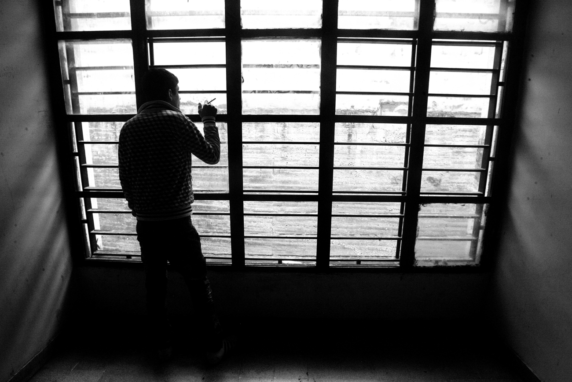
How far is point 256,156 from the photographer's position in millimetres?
2150

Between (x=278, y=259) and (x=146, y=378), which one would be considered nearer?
(x=146, y=378)

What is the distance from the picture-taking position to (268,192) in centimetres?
220

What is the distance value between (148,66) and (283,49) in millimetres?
905

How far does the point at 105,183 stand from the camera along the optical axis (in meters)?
2.24

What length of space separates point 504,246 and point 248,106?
6.64 ft

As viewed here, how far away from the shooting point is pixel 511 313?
6.75ft

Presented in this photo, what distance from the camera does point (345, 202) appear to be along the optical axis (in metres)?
2.21

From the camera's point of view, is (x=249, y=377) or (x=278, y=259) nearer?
(x=249, y=377)

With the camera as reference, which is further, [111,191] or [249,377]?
[111,191]

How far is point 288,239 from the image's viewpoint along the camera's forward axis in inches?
89.9

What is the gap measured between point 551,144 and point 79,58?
3.02 metres

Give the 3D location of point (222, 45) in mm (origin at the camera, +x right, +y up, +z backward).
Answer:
(-416, 961, -2039)

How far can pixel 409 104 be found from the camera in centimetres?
208

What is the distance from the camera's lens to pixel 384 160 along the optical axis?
2.14m

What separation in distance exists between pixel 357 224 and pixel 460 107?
3.45 ft

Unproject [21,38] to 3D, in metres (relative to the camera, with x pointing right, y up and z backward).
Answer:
(-1.59, 0.92, -1.85)

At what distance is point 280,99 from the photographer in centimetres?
208

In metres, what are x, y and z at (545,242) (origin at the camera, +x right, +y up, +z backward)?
(1.51, -0.30, -1.80)

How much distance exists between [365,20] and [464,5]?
2.09 feet

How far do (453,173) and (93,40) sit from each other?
2.62 metres
